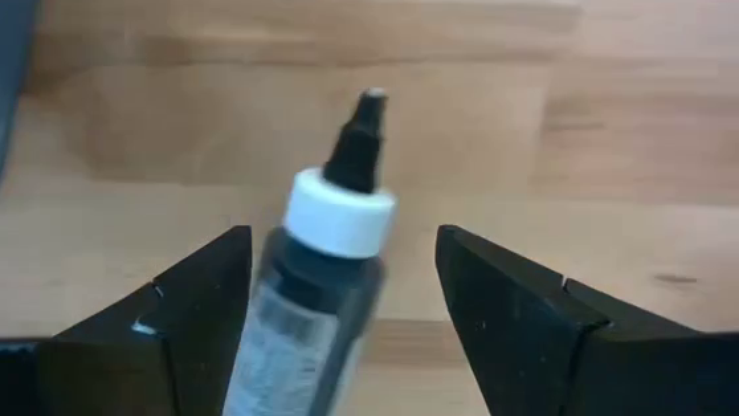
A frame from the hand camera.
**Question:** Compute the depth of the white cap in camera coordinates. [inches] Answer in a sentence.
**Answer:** The distance from the camera to the white cap is 4.2 inches.

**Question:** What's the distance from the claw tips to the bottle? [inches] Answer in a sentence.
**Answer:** The straight-line distance between the gripper tips and the bottle is 0.4 inches.

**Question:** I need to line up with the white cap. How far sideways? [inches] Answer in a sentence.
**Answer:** For the fingers to line up with the white cap, the hand should shift 0.2 inches to the left.

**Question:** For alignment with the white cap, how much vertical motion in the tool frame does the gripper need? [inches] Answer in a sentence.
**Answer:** In the eye-in-hand camera, the up/down gap between the gripper's aim and the white cap is 0.3 inches up.

